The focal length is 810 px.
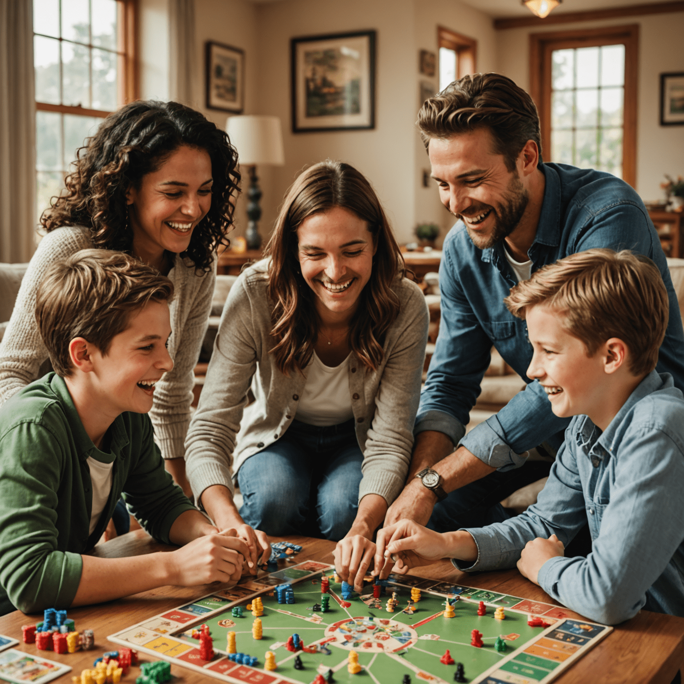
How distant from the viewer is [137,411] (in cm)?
141

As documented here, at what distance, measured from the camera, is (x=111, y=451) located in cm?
144

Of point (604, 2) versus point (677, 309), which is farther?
point (604, 2)

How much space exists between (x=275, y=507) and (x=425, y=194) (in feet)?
18.2

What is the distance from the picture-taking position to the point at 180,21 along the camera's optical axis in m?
5.94

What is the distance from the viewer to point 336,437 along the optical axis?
6.77ft

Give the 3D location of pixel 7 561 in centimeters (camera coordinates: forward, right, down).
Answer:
(120, -50, 33)

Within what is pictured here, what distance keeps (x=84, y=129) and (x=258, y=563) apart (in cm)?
492

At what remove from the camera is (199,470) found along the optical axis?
176 centimetres

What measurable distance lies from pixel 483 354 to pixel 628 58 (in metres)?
6.84

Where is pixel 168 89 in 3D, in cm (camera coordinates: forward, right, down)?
(600, -129, -188)

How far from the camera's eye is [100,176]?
1.88 m

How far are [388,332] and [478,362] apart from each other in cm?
33

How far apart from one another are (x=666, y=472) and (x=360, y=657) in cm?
51

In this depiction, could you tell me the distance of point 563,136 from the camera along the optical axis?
8.33 meters

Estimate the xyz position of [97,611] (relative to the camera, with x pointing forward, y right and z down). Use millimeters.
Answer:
(1224, -370, 408)

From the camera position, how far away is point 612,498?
3.96 ft

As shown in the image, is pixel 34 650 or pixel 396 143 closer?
pixel 34 650

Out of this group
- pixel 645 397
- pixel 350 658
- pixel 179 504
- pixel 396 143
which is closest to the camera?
pixel 350 658

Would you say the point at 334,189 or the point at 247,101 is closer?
the point at 334,189

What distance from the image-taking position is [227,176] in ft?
6.94

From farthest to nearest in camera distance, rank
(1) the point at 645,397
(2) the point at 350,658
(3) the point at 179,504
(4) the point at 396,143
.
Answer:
(4) the point at 396,143, (3) the point at 179,504, (1) the point at 645,397, (2) the point at 350,658

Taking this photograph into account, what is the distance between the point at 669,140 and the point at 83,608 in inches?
309
